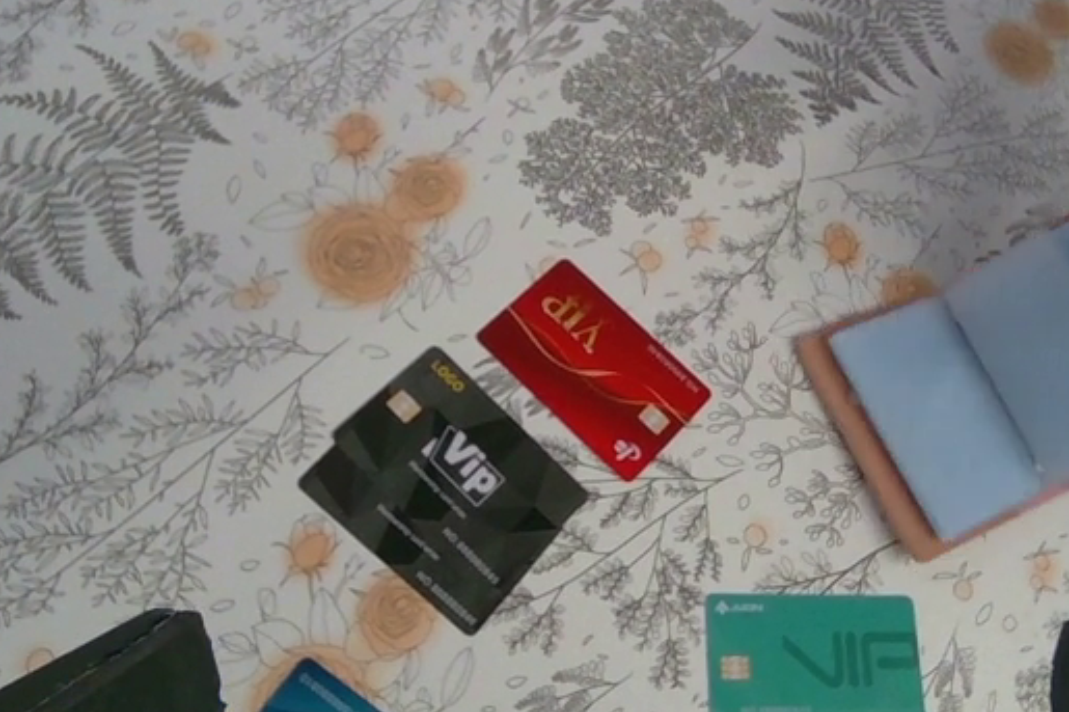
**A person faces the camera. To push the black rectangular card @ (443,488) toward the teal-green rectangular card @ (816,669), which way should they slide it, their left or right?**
left

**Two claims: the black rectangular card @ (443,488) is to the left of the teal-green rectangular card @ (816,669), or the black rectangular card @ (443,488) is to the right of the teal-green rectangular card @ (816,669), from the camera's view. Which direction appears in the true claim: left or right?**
left

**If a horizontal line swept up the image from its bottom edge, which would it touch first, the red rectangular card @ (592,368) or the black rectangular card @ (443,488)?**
the black rectangular card

